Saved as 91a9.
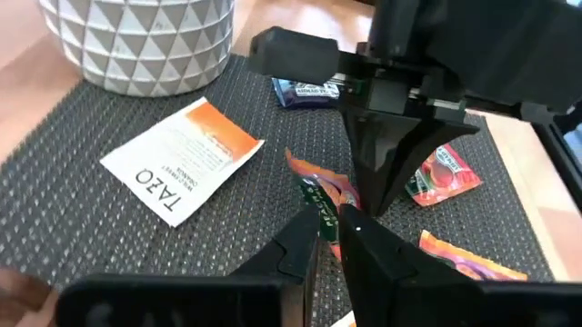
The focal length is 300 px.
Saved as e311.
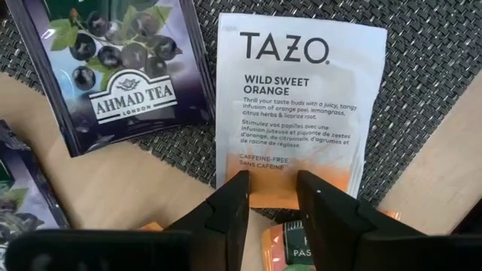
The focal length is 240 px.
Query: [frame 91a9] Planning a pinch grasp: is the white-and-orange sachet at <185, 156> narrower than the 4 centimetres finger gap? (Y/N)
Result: N
